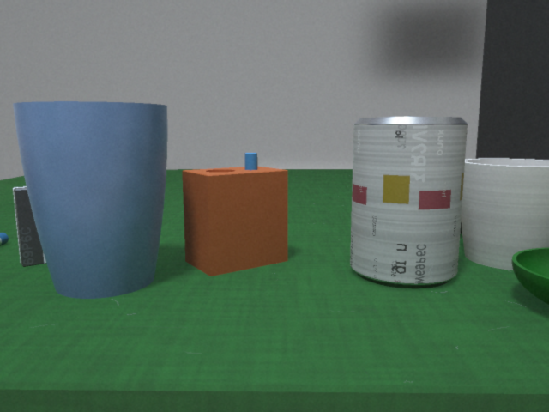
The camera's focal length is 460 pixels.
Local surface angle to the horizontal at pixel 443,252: 90°
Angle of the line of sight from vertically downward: 80°
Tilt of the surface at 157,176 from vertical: 5°
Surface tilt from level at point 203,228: 90°
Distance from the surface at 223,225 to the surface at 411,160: 13.4 centimeters
